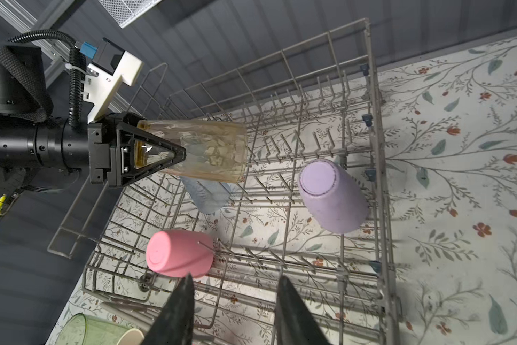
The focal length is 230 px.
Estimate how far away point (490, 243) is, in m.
0.28
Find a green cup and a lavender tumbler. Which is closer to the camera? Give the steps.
Green cup: pixel (92, 338), depth ≈ 38.2 cm
Lavender tumbler: pixel (334, 199), depth ≈ 27.7 cm
Depths: 27.7 < 38.2
Answer: lavender tumbler
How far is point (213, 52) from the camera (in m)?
0.64
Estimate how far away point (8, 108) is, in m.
0.23
